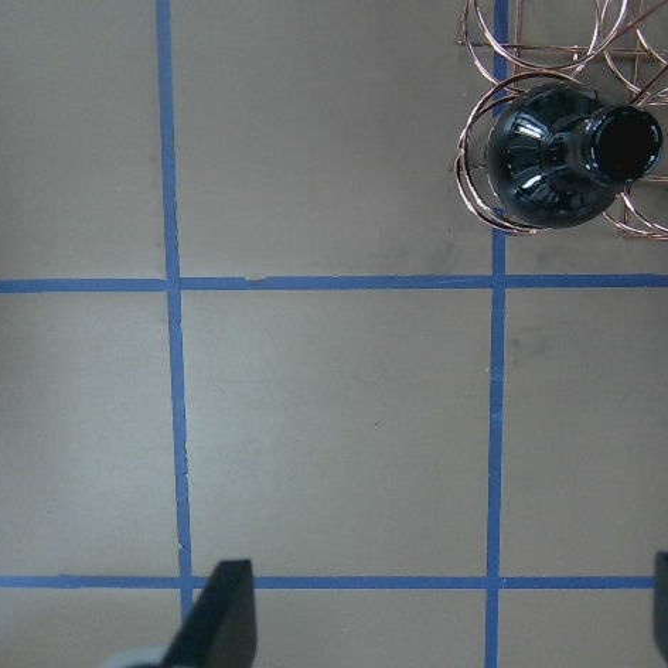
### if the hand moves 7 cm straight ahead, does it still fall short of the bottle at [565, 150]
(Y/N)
Y

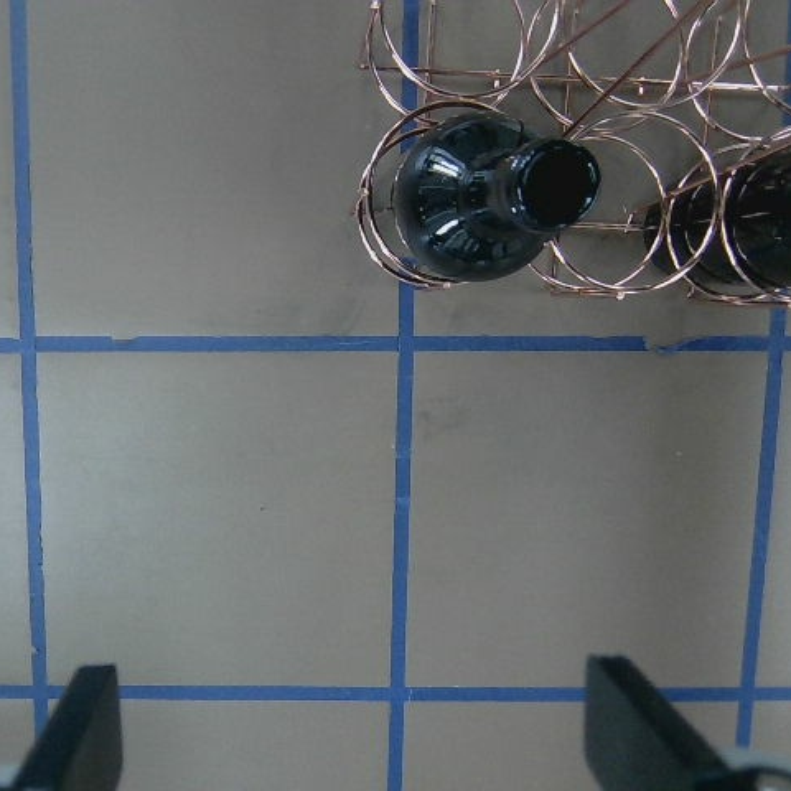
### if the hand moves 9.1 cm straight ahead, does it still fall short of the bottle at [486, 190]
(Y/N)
Y

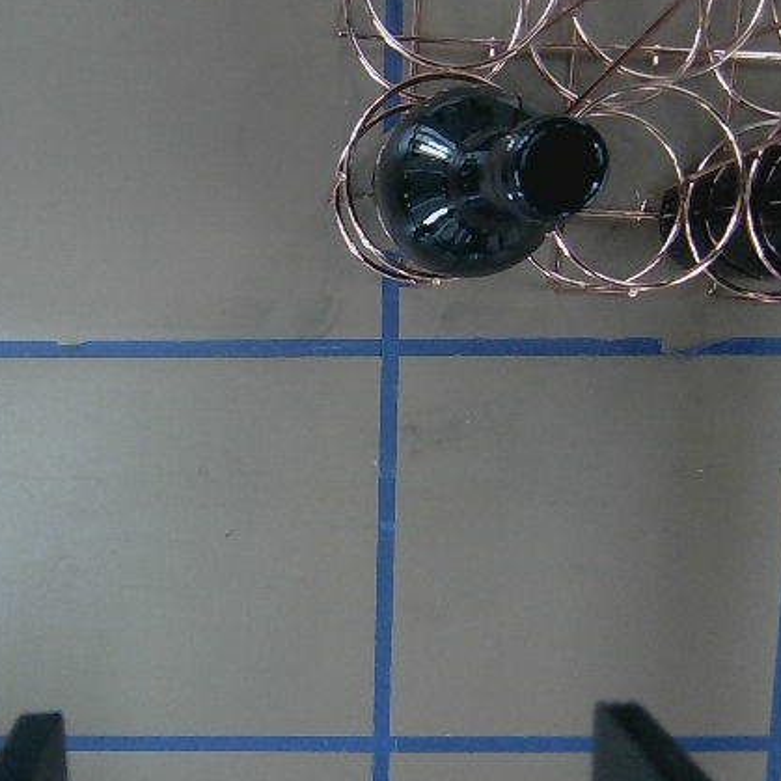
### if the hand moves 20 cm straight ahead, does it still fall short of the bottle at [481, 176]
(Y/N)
N

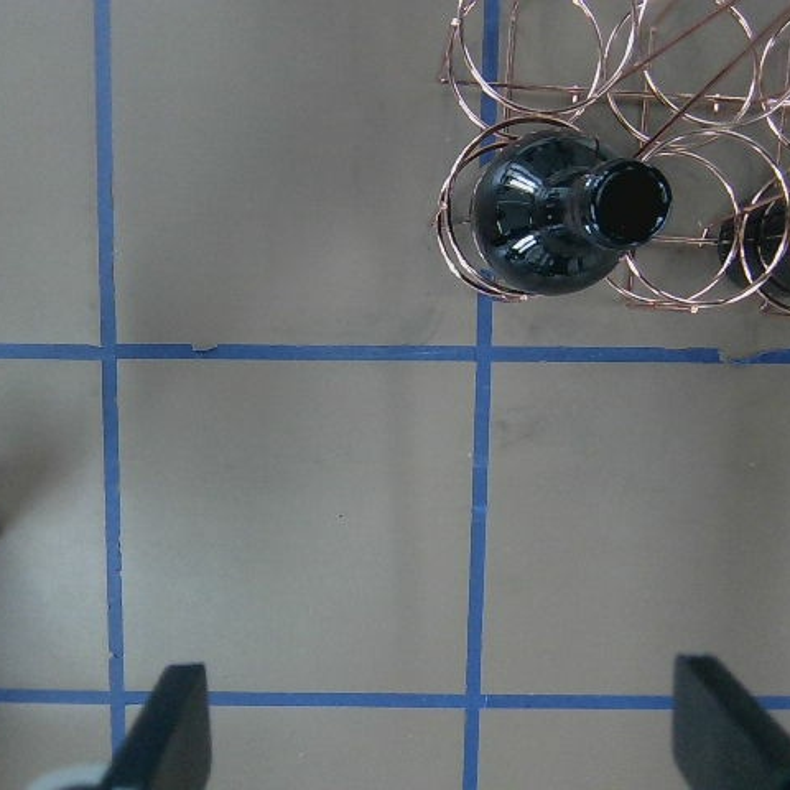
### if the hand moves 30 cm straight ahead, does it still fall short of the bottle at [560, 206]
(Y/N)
N

